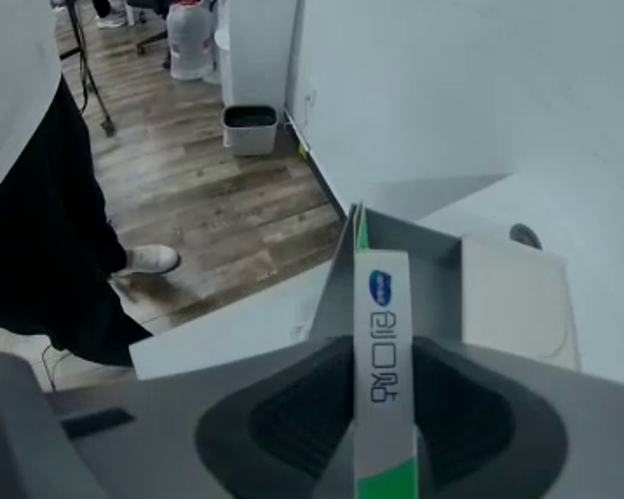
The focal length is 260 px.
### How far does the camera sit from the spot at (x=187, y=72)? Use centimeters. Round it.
Approx. 141 cm

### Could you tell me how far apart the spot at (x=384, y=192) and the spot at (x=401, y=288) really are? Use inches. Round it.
Approx. 28 in

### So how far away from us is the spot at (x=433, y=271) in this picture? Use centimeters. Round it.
Approx. 25 cm

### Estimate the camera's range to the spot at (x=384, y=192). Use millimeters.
Approx. 768 mm

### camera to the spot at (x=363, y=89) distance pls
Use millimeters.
Approx. 672 mm

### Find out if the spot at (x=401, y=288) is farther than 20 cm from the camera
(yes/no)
No

